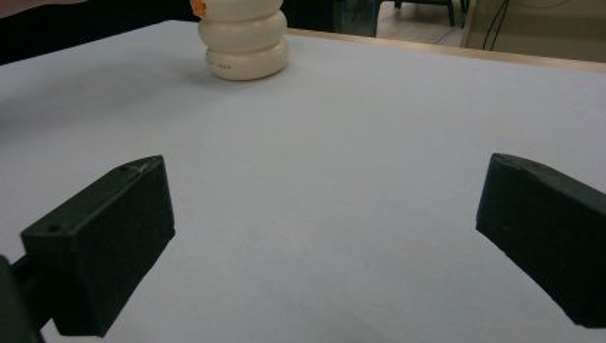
For point x=320, y=140 and point x=320, y=212, which is farther from the camera? Use a full sentence.
In this photo, of point x=320, y=140 and point x=320, y=212, the more distant one is point x=320, y=140.
The cream cup seen at x=245, y=43: more than 60 centimeters from the lens or not? Return a boolean.
False
Hey, which is nearer the camera, point x=488, y=249 or point x=572, y=292? Use a full sentence.
Point x=488, y=249 and point x=572, y=292 differ in depth, and the closer of them is point x=572, y=292.
Point x=456, y=176 — depth? I need it in centimeters. Roughly is fine. Tell me briefly.
The z-distance from the camera to point x=456, y=176 is 21 centimeters.
how far is it point x=488, y=249 to the cream cup seen at x=245, y=43
I need it in centimeters. Roughly is fine. Use a full sentence.
The direct distance between point x=488, y=249 and the cream cup seen at x=245, y=43 works out to 30 centimeters.
How far is point x=42, y=203 from where the picture was taken? I need it in centimeters. Roughly is fine. Tell me briefly.
The picture puts point x=42, y=203 at a depth of 22 centimeters.
Camera distance of point x=217, y=272? I need it in centimeters. Roughly is fine. Use a full sentence.
From where the picture was taken, point x=217, y=272 is about 16 centimeters away.
